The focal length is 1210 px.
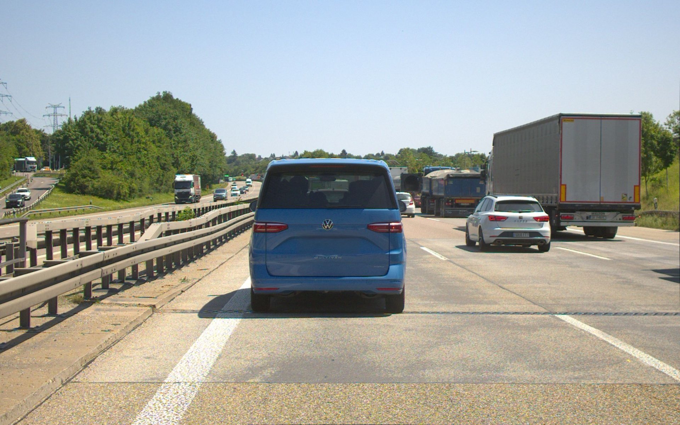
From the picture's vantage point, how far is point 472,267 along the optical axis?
23.3 m

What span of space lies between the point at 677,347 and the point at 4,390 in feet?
20.8

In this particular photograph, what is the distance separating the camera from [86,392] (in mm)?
8842

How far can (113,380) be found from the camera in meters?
9.37

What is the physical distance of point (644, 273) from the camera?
22.1 metres

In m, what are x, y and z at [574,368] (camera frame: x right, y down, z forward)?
(2.00, 1.34, 10.23)

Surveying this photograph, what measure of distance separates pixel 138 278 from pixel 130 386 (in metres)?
10.2

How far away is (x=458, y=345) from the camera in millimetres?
11513

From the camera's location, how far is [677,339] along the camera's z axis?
12232 mm

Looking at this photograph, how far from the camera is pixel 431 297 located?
54.6 ft

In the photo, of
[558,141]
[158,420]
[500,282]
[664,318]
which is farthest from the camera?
[558,141]

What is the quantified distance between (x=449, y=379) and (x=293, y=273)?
4.50 meters

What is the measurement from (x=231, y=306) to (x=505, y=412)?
734 centimetres

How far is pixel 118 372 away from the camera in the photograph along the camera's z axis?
9.77 metres

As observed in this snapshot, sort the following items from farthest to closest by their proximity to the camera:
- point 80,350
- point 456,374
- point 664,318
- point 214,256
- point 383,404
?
point 214,256 → point 664,318 → point 80,350 → point 456,374 → point 383,404

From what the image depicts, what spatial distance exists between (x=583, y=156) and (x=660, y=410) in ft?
97.5

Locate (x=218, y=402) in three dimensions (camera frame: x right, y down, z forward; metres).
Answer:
(-0.84, 1.36, 8.55)

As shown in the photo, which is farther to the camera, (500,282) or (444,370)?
(500,282)

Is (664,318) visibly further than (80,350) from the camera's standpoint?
Yes

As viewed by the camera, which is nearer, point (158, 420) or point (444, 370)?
point (158, 420)

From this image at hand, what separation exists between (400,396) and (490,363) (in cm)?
179

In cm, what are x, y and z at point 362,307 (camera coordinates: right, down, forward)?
(31, 124, 1523)

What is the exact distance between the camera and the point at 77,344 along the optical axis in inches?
430
